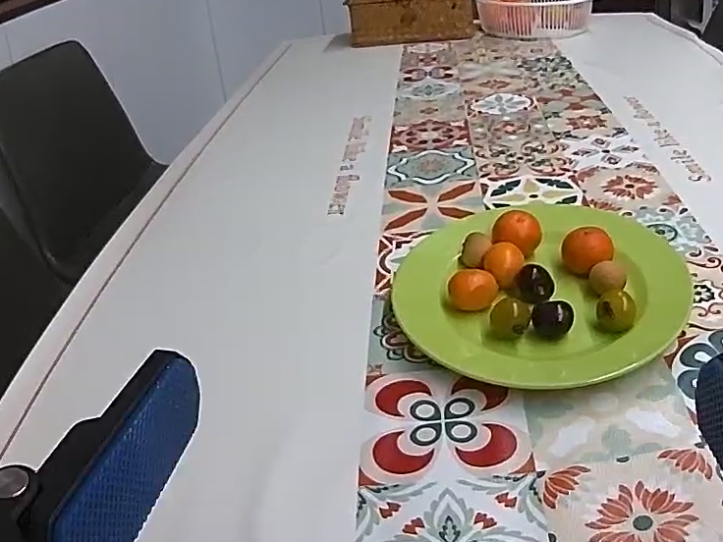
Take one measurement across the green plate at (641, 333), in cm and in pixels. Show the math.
Actual size ≈ 22.2 cm
Edge pixels: (390, 296), (693, 296)
Size in pixels = 693 - 390 = 303 px
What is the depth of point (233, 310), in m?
0.47
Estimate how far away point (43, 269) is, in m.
0.82
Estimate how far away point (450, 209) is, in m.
0.59
